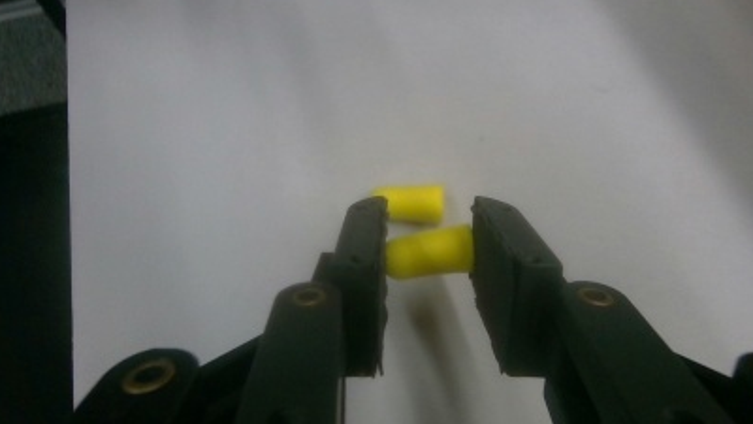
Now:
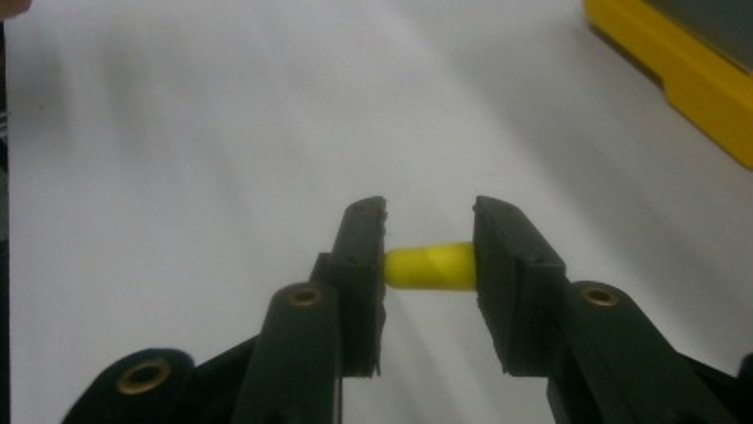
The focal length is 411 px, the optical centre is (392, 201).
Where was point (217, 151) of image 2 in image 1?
[291, 24]
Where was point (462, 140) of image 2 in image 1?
[570, 48]
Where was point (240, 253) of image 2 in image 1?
[312, 137]
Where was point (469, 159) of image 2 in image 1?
[577, 70]
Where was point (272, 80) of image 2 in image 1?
out of view
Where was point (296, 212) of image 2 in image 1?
[376, 101]
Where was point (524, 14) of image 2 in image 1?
out of view
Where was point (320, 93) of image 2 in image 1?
out of view
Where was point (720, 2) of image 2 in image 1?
out of view
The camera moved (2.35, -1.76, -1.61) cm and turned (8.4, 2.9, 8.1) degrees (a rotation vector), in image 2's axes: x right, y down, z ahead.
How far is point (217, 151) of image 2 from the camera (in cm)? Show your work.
Match in image 1: (291, 24)
Lens distortion: small
Corrected for the turn = (291, 24) rotated by (-8.4, -2.9, -8.1) degrees = (255, 106)
Shift in y = 106 - 151 = -45 px
Pixels from centre = 106 - 201 = -95 px
Depth = (focal length * move down - pixels from centre * move ahead) / shift = (411 * (-1.76) - (-95) * (-1.61)) / (-45) = (-723.36 - 152.95) / (-45) = -876.31 / (-45) = 19.5 cm
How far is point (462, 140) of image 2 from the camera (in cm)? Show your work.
Match in image 1: (570, 48)
Lens distortion: small
Corrected for the turn = (570, 48) rotated by (-8.4, -2.9, -8.1) degrees = (521, 95)
Shift in x = 521 - 462 = 59 px
Pixels from centre = 521 - 392 = 129 px
Depth = (focal length * move right - pixels from centre * move ahead) / shift = (411 * 2.35 - 129 * (-1.61)) / 59 = (965.85 - (-207.69)) / 59 = 1173.54 / 59 = 19.9 cm
